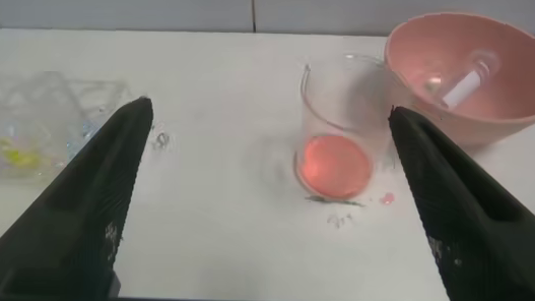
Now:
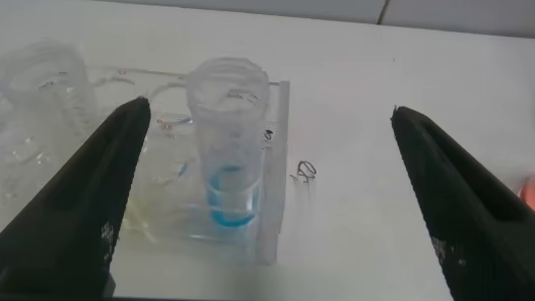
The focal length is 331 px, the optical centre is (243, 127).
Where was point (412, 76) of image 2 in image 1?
[263, 70]
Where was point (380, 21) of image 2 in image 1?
[255, 29]
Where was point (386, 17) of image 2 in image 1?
[257, 25]
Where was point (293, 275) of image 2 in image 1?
[135, 200]
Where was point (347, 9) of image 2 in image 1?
[227, 22]
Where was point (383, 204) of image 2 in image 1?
[207, 158]
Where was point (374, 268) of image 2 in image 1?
[186, 196]
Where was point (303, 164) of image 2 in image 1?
[161, 135]
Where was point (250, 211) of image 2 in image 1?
hidden
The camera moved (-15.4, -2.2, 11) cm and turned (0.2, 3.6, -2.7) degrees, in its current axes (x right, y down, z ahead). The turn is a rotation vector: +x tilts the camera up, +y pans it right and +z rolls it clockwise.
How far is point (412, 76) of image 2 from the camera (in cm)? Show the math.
In image 1: (263, 70)
Lens distortion: small
Corrected for the turn = (263, 70) rotated by (-0.2, -3.6, 2.7) degrees = (245, 72)
Shift in x = 245 - 412 = -167 px
Pixels from centre = 245 - 243 = 2 px
Depth = (focal length * move right - pixels from centre * move ahead) / shift = (331 * (-15.4) - 2 * 11) / (-167) = (-5097.4 - 22) / (-167) = -5119.4 / (-167) = 30.7 cm
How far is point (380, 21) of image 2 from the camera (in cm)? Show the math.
In image 1: (255, 29)
Lens distortion: small
Corrected for the turn = (255, 29) rotated by (-0.2, -3.6, 2.7) degrees = (239, 31)
Shift in x = 239 - 380 = -141 px
Pixels from centre = 239 - 243 = -4 px
Depth = (focal length * move right - pixels from centre * move ahead) / shift = (331 * (-15.4) - (-4) * 11) / (-141) = (-5097.4 - (-44)) / (-141) = -5053.4 / (-141) = 35.8 cm
